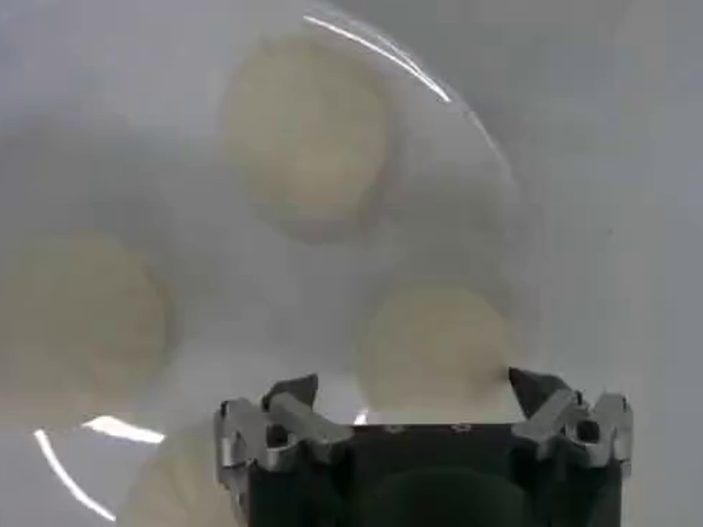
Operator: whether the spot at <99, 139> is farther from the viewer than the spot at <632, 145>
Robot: nope
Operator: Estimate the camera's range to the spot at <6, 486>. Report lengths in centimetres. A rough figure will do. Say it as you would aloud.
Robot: twenty-one centimetres
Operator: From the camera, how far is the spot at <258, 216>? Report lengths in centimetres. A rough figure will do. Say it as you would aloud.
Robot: twenty-three centimetres
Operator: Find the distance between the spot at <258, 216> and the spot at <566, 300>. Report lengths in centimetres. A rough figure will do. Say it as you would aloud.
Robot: eighteen centimetres
